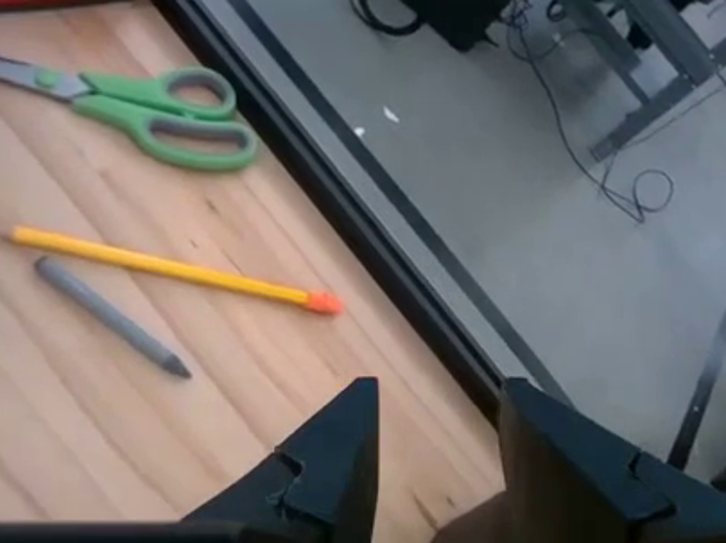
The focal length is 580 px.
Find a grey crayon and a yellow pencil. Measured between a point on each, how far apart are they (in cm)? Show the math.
Grey crayon: at (49, 269), depth ≈ 27.2 cm
Yellow pencil: at (316, 300), depth ≈ 34.4 cm
Offset across the image ≈ 11.8 cm
Depth offset = 34.4 - 27.2 = 7.2 cm
Total distance = √(offset across the image² + depth offset²) = √(11.8² + 7.2²) = 13.8 cm
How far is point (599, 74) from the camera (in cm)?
288.6
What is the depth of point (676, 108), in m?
3.230
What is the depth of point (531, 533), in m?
0.089
